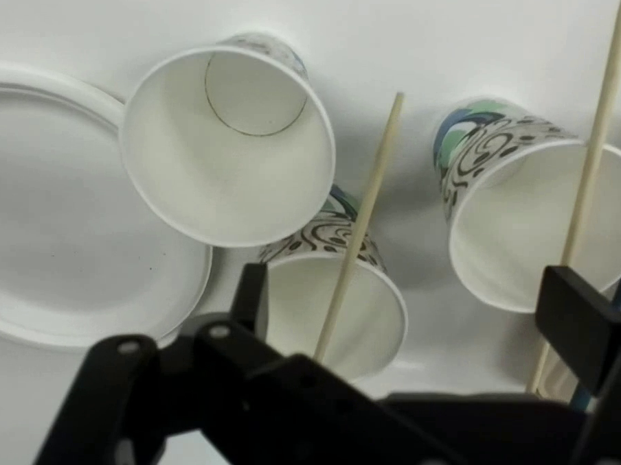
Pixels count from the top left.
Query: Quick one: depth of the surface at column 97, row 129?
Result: 31.4 cm
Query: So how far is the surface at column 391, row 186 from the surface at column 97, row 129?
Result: 19.2 cm
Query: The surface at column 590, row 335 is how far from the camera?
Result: 13.1 cm
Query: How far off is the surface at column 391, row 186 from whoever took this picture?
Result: 33.6 cm
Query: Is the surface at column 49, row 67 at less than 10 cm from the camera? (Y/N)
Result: N
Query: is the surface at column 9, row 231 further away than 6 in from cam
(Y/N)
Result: Y
